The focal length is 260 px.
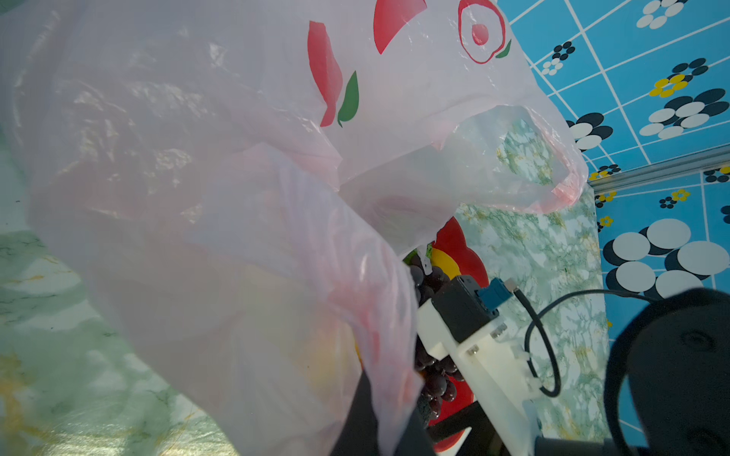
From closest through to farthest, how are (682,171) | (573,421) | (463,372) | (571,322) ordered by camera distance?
(463,372), (573,421), (571,322), (682,171)

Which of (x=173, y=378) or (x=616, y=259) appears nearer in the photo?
(x=173, y=378)

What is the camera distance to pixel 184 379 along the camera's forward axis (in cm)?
19.9

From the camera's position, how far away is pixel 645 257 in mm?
681

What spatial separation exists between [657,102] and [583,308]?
45.8 cm

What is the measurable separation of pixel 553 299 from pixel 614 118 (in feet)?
1.448

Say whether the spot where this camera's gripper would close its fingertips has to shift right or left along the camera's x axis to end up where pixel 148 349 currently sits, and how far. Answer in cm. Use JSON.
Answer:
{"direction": "left", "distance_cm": 17.2}

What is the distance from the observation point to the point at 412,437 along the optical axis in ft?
0.203

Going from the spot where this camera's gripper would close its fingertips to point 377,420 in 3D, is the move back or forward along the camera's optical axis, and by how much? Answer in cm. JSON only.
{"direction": "back", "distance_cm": 2.8}

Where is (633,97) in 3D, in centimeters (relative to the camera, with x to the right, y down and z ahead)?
(55.7, -23.6, 56.2)

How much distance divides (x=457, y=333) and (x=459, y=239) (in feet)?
0.636

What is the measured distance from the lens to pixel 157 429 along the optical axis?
0.629ft

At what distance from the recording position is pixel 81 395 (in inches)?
6.91

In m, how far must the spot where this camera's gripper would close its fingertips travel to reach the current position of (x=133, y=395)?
0.218

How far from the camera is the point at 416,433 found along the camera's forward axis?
6.3cm

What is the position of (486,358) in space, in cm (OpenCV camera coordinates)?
(6.2, 8.1, 15.2)

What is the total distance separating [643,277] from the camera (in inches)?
26.36

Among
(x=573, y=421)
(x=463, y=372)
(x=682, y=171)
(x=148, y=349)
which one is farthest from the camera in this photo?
(x=682, y=171)

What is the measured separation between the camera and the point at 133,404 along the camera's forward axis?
187mm

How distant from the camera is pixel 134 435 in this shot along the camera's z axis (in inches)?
7.27

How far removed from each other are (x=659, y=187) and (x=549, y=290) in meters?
0.499

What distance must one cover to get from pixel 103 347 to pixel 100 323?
0.052ft

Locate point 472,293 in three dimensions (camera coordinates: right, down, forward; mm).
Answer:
(58, 48, 161)

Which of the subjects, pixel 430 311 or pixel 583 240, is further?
pixel 583 240

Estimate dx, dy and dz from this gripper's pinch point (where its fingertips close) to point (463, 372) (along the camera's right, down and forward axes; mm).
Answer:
(49, 37, 55)

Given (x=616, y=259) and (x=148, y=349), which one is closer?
(x=148, y=349)

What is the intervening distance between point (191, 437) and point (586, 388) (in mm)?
693
